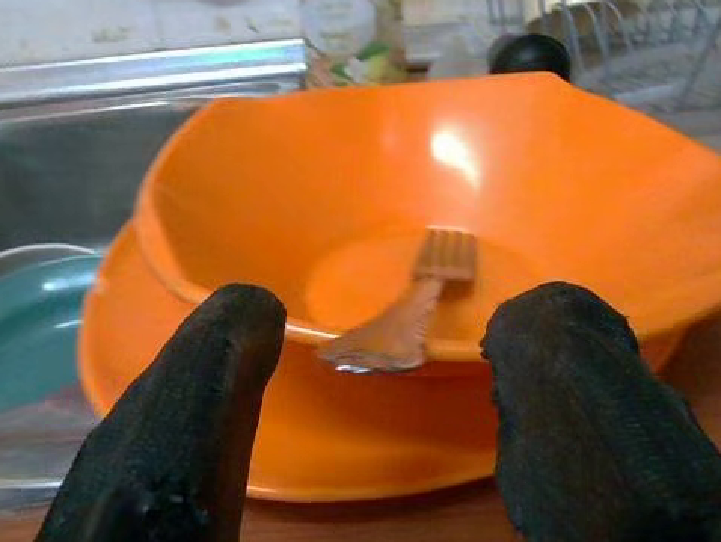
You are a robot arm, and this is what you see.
How much farther from the viewer is the point at (141, 23) than the point at (67, 508)?
(A) 15.6 centimetres
(B) 50.1 centimetres
(C) 28.0 centimetres
(D) 89.8 centimetres
B
Estimate how far the point at (175, 252) lies from the point at (115, 246) in the physical scene.
(A) 49.4 centimetres
(B) 22.6 centimetres
(C) 4.7 centimetres
(D) 10.3 centimetres
D
Say whether the point at (613, 361) sits closer to the lens than the point at (110, 301) does.
(A) Yes
(B) No
A
Order the point at (115, 246) and the point at (118, 461) by distance to the camera: which is closest?
(A) the point at (118, 461)
(B) the point at (115, 246)
A
Determine the distance from the point at (613, 361) to the point at (110, 301).
(A) 36.5 centimetres
(B) 10.7 centimetres
(C) 19.8 centimetres
C
Please report the distance between the lens and the point at (175, 252).
(A) 8.1 centimetres
(B) 16.8 centimetres
B
